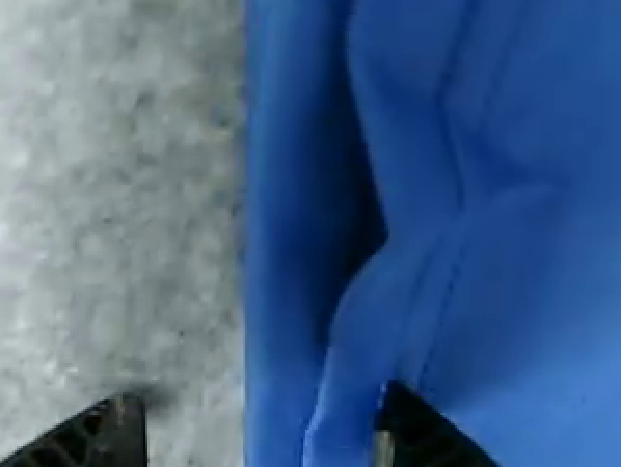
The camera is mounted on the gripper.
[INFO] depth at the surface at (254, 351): 12 centimetres.
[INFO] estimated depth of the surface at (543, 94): 11 centimetres.
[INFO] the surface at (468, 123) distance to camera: 11 centimetres.
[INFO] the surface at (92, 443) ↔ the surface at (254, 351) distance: 2 centimetres.
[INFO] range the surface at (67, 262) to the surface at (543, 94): 6 centimetres.
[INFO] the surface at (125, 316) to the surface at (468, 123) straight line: 4 centimetres.
